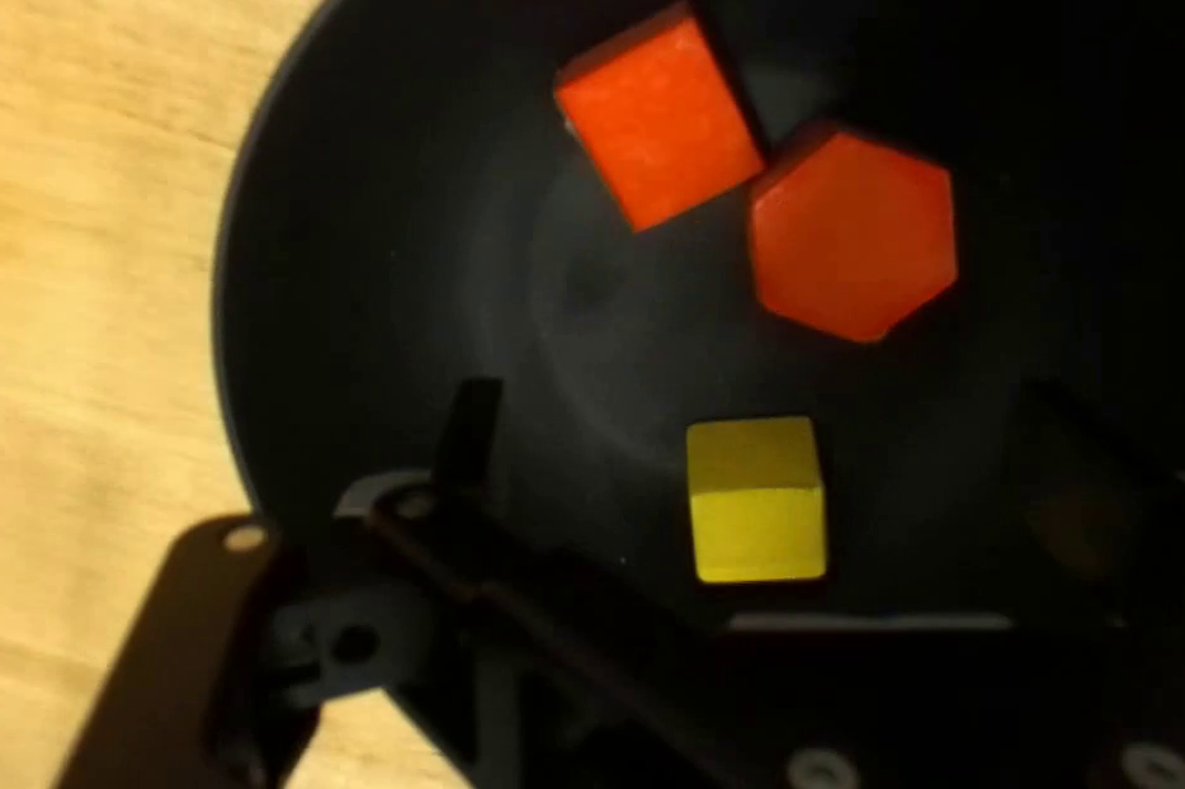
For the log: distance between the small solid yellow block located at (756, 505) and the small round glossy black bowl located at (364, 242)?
9.4 centimetres
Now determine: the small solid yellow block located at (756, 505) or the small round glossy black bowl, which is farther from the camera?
the small solid yellow block
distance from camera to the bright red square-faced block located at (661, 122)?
16.5 centimetres
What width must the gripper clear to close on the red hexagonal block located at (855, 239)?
4.0 centimetres
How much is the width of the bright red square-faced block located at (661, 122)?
2.8 centimetres
